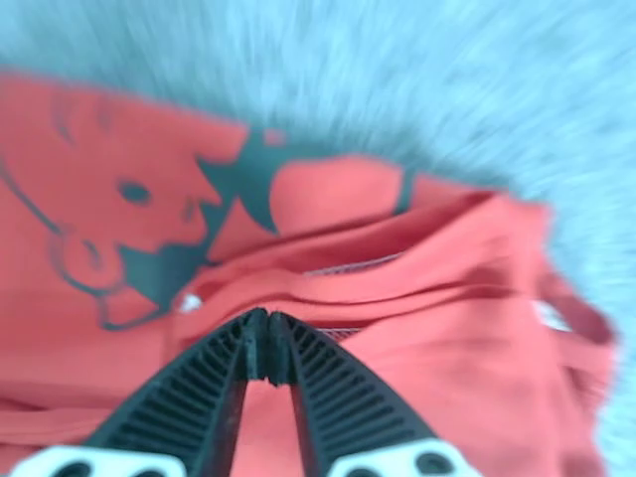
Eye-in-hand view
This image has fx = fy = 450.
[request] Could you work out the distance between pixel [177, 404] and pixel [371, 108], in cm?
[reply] 11.6 centimeters or so.
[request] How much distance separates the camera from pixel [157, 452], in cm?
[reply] It's roughly 7.7 centimeters from the lens.
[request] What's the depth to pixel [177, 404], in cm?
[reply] Somewhere near 8.8 centimeters.
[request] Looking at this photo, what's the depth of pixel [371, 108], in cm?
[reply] It's roughly 16.1 centimeters from the lens.
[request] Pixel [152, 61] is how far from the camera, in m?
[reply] Its depth is about 0.163 meters.
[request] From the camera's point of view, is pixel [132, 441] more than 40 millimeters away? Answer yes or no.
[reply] yes
